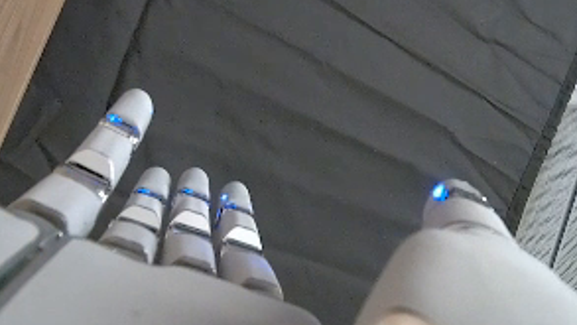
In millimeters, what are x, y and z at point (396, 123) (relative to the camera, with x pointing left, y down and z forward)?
(-187, -63, 762)

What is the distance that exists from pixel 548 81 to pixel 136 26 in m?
0.753

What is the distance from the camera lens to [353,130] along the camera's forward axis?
0.734 m

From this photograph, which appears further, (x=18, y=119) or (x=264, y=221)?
(x=264, y=221)

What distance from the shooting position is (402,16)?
2.451ft

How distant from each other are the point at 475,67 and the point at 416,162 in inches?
7.67

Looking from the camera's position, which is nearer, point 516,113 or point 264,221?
point 264,221

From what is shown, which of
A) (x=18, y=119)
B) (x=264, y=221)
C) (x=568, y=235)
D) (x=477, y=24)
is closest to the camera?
(x=18, y=119)

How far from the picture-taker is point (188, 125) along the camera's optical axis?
0.628 meters

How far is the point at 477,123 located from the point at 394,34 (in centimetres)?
22.7

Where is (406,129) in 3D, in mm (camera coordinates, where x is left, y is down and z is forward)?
(-206, -54, 770)

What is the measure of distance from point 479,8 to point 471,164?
0.261m

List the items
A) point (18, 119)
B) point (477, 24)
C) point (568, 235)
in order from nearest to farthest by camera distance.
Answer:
1. point (18, 119)
2. point (477, 24)
3. point (568, 235)

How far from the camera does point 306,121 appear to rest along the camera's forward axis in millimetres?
701

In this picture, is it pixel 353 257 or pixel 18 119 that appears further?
pixel 353 257

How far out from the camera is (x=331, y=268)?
2.448 ft

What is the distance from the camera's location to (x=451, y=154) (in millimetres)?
808

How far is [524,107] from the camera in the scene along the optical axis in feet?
2.766

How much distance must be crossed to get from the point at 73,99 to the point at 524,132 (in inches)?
31.04

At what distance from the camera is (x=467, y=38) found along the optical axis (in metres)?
0.793

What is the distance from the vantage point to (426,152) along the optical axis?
0.789m

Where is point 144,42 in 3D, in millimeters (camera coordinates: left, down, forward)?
(198, -152, 591)

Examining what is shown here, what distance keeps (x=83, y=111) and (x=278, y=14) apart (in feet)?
1.017
